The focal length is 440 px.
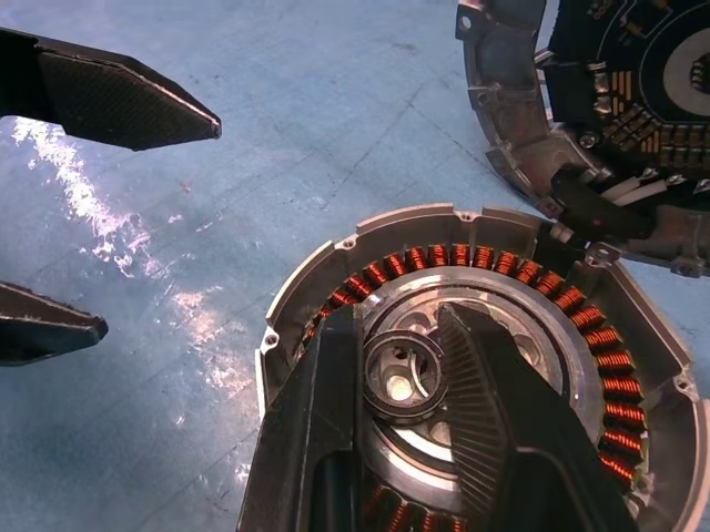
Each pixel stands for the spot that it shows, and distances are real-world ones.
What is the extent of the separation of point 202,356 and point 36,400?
5.3 cm

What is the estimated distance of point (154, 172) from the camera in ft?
0.66

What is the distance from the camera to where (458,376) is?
0.09m

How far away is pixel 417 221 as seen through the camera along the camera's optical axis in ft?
0.43

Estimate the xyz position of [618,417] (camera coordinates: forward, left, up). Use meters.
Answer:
(0.096, -0.059, -0.033)

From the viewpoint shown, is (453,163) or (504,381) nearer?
(504,381)

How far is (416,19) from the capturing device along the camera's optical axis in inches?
10.79

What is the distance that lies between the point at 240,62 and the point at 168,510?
0.753 ft

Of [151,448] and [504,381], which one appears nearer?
[504,381]

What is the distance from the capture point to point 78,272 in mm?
168

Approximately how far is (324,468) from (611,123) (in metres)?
0.09

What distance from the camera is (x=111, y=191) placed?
0.641ft

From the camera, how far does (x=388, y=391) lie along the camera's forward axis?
0.11 meters

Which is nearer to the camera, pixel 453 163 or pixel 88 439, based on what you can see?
pixel 88 439

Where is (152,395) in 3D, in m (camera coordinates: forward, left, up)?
(0.136, 0.061, -0.040)

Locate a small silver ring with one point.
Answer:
(406, 376)

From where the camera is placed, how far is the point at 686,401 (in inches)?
3.62

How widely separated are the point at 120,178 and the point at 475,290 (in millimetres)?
167
